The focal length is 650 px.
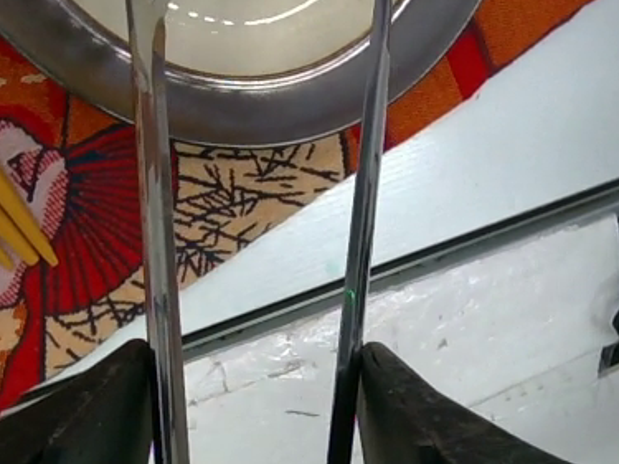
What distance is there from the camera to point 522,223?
1.166 feet

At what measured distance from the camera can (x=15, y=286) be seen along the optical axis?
0.25 m

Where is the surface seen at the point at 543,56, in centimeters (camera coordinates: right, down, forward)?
(11.6, -8.6, 33.2)

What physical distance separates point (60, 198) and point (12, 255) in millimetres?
29

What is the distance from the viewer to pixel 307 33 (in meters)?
0.27

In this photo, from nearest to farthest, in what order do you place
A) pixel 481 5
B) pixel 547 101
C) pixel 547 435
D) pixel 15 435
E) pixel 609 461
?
pixel 15 435 < pixel 481 5 < pixel 547 101 < pixel 547 435 < pixel 609 461

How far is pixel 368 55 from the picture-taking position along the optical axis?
0.885 feet

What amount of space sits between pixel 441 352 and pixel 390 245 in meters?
0.07

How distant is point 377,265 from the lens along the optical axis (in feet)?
1.07

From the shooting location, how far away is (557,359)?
0.39 meters

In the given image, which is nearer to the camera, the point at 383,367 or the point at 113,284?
the point at 383,367

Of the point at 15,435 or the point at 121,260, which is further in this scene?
the point at 121,260

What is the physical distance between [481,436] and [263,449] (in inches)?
9.95

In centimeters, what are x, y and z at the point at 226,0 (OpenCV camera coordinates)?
(-3.2, -8.8, 25.3)

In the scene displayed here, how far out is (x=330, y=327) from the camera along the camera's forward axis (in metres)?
0.32

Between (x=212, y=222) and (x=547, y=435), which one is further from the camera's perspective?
(x=547, y=435)

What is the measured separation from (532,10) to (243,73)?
0.485 feet

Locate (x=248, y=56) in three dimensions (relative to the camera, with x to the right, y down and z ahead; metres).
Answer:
(-0.024, -0.068, 0.258)

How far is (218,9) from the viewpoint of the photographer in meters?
0.25

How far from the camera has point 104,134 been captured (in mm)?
255

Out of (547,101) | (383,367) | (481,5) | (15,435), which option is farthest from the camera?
(547,101)

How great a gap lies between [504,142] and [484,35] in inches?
2.23

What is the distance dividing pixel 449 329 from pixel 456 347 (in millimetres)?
13
